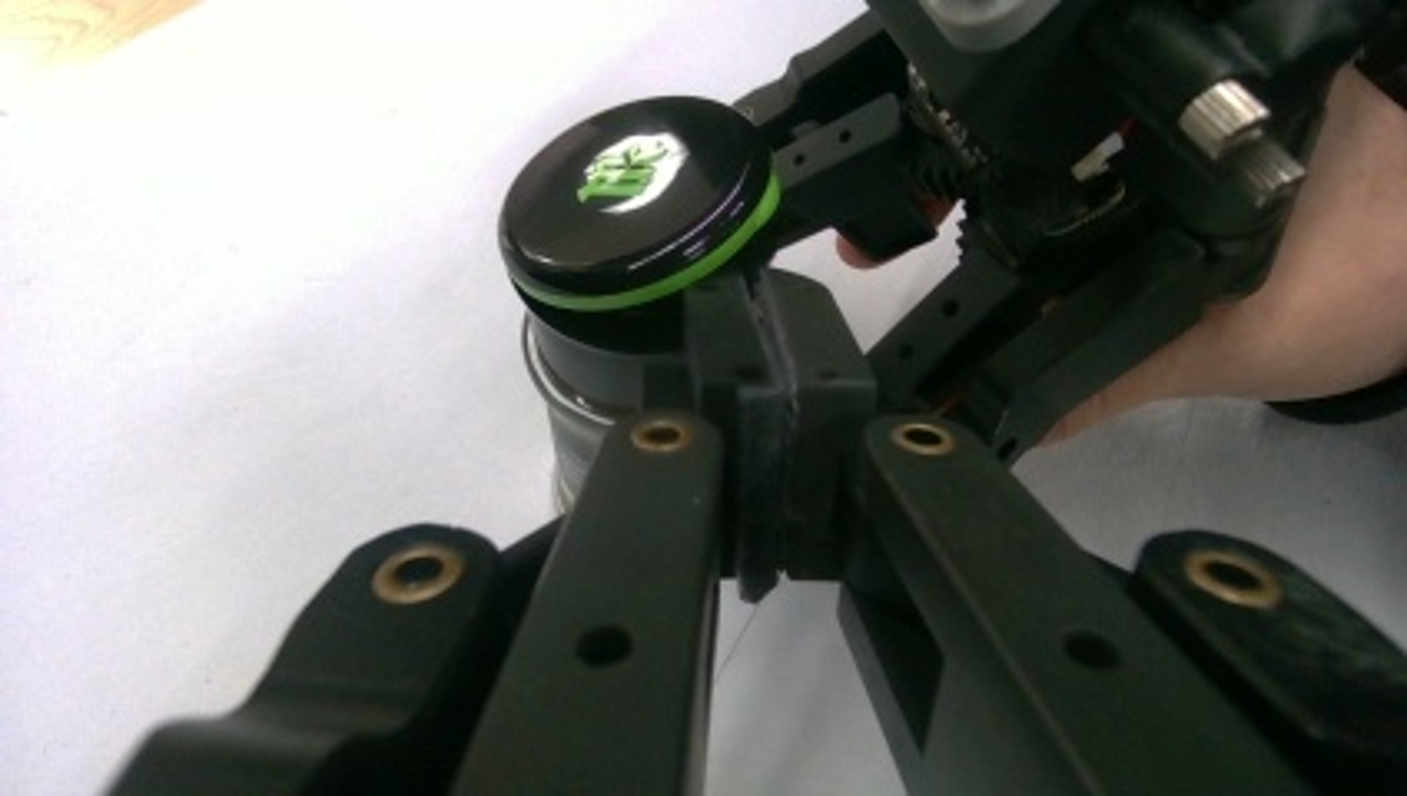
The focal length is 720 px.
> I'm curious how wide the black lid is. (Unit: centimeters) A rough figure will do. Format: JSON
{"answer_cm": 4}
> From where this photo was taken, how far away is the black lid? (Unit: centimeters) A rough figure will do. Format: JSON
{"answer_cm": 10}
